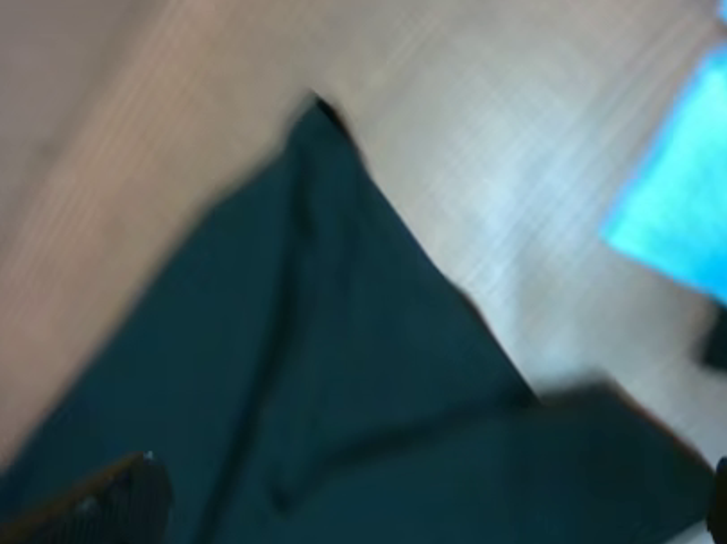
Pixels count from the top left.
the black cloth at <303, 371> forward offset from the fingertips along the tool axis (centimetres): 22.8
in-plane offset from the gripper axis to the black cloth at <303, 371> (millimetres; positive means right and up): -85, -135
